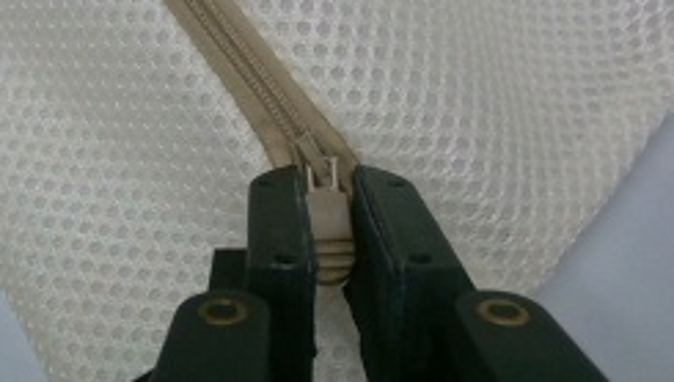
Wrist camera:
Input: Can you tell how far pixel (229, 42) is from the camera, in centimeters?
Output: 11.8 cm
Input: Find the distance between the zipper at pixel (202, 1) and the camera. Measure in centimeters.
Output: 12.0 cm
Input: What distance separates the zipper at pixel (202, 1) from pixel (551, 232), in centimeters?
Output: 8.6 cm
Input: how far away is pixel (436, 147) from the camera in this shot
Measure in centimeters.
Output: 12.0 cm
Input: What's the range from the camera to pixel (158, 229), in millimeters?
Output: 114 mm
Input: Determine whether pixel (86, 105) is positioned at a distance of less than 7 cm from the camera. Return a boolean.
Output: false
